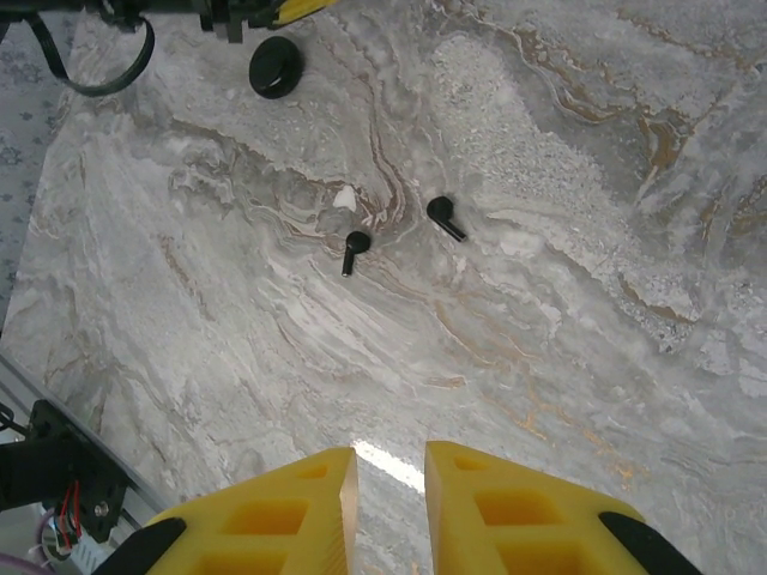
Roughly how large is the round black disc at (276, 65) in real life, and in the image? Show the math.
Physical size ~ 4.9 cm
Endpoints: (261, 96), (290, 39)
Apparent size = sqrt((290 - 261)**2 + (96 - 39)**2) = 64 px
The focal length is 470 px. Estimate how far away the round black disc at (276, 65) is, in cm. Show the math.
Distance from the camera = focal length * physical size / apparent size = 470 * 4.9 / 64 = 36.0 cm
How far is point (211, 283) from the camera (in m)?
0.41
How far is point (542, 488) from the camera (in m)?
0.07
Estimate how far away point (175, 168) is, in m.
0.45
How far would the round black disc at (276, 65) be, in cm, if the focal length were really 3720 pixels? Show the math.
Distance from the camera = focal length * physical size / apparent size = 3720 * 4.9 / 64 = 284.8 cm
